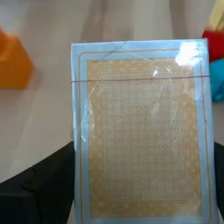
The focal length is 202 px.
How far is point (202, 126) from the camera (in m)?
0.09
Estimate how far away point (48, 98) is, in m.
0.18
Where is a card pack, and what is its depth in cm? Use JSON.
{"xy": [142, 124], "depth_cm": 9.0}
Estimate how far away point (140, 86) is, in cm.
9.2
